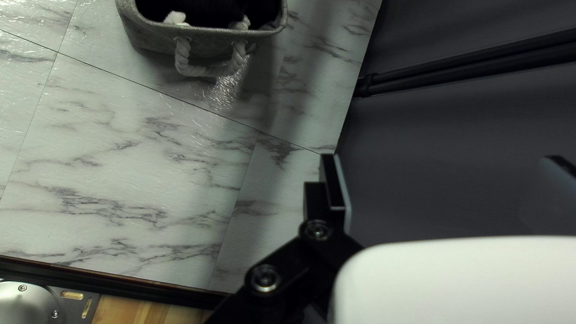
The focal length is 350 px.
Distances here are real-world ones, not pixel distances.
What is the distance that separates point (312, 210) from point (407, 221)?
16.38 inches

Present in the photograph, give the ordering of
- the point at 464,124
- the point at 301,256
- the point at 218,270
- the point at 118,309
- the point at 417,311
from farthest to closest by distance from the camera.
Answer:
the point at 218,270 > the point at 118,309 > the point at 464,124 > the point at 301,256 > the point at 417,311

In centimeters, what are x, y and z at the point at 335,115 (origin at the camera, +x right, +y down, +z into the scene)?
(8.9, -8.8, 66.1)

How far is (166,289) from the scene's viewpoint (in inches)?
21.65

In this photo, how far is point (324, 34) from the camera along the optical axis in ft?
2.098

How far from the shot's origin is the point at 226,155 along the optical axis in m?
0.578

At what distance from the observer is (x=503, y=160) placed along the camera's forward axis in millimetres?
400

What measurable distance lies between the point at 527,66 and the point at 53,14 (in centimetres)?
60.2

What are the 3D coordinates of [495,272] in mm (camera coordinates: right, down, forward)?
(42, 23, 71)

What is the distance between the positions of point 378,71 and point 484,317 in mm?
647

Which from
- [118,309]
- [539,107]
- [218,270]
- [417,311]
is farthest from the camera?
[218,270]

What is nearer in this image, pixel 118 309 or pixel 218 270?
pixel 118 309

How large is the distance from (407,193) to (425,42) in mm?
258

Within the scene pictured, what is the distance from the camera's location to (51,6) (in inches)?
18.24

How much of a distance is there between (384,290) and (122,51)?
21.14 inches

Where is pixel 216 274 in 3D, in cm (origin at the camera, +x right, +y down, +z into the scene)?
(-11.9, 18.8, 58.6)

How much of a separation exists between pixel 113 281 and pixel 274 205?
0.276 metres

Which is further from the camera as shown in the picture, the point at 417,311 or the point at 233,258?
the point at 233,258

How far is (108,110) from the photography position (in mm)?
501

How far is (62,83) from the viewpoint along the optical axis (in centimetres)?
47.4

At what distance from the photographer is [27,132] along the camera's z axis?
0.461 meters

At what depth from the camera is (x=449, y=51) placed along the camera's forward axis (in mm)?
532

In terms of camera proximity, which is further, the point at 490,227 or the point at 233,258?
the point at 233,258
